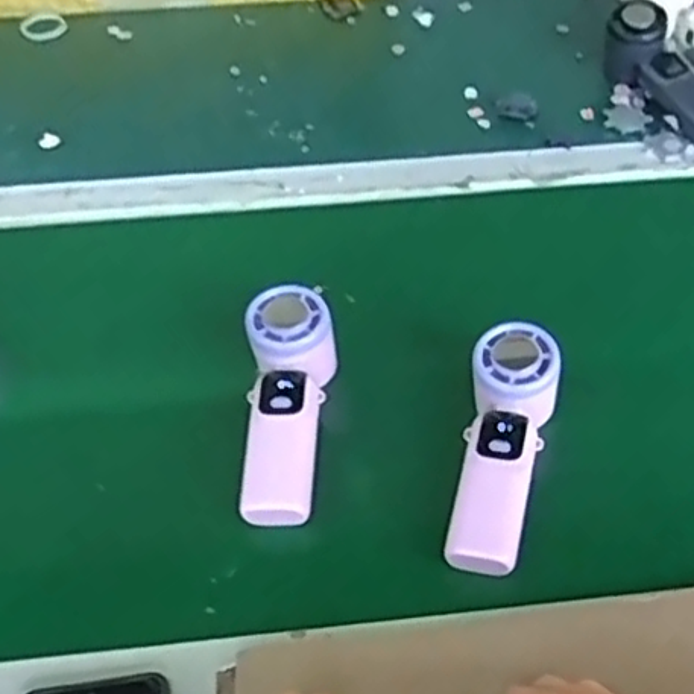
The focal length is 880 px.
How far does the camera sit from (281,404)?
22.84 inches

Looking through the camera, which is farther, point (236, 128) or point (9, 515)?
point (236, 128)

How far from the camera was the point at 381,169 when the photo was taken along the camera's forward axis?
31.21 inches

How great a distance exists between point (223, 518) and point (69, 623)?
10.9cm

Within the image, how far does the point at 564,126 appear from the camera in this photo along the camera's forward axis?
81.7cm

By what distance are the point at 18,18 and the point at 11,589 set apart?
2.203 feet

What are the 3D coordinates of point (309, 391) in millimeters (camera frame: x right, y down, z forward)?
(-24, 31, 595)

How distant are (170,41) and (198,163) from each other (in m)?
0.205

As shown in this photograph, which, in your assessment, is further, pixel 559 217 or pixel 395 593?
pixel 559 217

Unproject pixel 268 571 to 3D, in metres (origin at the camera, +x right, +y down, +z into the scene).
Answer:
(-0.049, 0.140, 0.543)

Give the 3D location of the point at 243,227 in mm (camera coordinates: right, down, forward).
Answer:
(-80, -93, 759)

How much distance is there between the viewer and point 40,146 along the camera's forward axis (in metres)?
0.846

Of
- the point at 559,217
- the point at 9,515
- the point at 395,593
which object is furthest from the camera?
the point at 559,217

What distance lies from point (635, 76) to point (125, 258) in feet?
1.569

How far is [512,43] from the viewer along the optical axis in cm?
91.4

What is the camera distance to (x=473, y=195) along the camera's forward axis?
2.517 feet

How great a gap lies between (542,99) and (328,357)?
0.379 m

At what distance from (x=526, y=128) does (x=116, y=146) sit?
0.361 m

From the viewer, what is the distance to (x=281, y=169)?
80.1cm

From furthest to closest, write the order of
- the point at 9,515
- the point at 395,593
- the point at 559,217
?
1. the point at 559,217
2. the point at 9,515
3. the point at 395,593

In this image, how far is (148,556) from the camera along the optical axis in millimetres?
553

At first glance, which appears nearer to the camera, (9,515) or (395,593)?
(395,593)

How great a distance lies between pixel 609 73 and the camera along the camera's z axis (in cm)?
85.1
